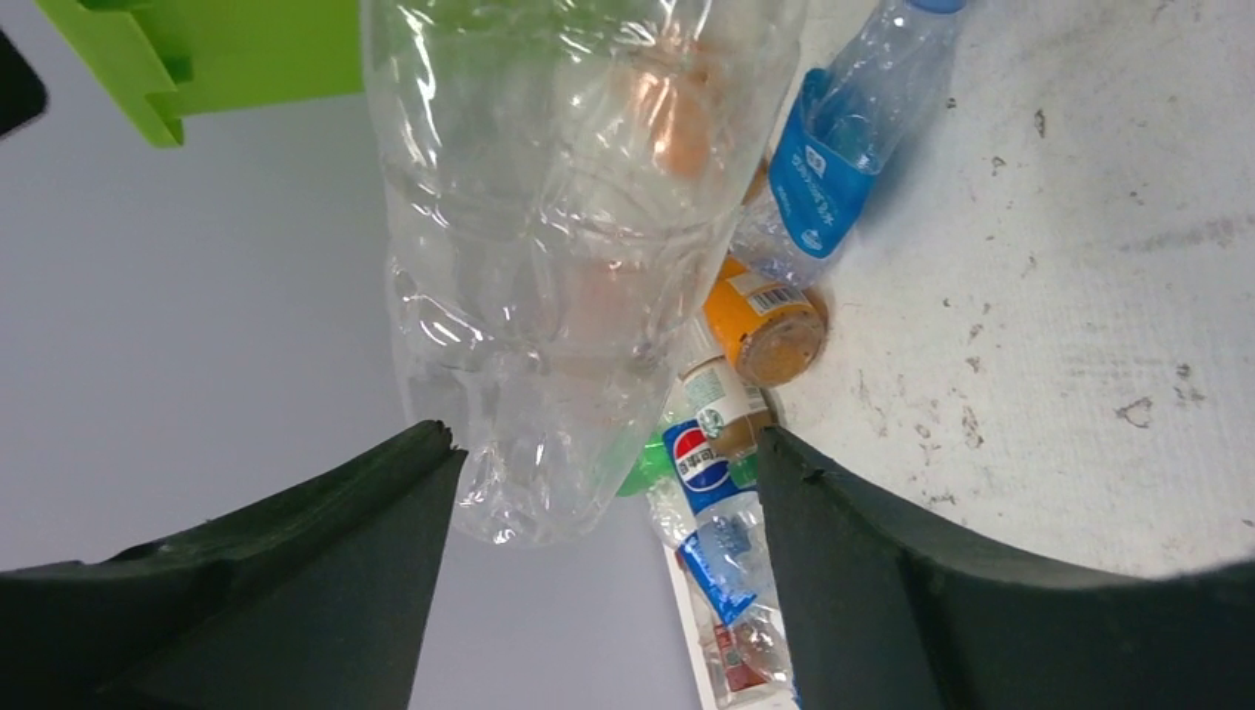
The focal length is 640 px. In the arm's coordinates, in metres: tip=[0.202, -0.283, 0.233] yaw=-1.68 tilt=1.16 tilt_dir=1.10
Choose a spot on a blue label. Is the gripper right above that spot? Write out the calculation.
Blue label: pixel (730, 599)
Going straight down, the gripper lands at: (1173, 275)
Gap right in the picture: about -0.172 m
Gap up in the picture: about -0.357 m
Picture right, in the arm's axes = (cos(yaw), sin(yaw)) = (cos(-1.68), sin(-1.68)) = (-0.109, -0.994)
Picture up, in the arm's axes = (-sin(yaw), cos(yaw)) = (0.994, -0.109)
Move = gap right * picture right + gap up * picture up = -0.172 * (-0.109, -0.994) + (-0.357) * (0.994, -0.109) = (-0.336, 0.210) m
Goal = tip + move = (0.202, -0.283) + (-0.336, 0.210) = (-0.134, -0.073) m
Length of the move = sqrt((-0.336)^2 + 0.210^2) = 0.396 m
Lined up (within 0.02 m)? 0.396 >= 0.02, so no
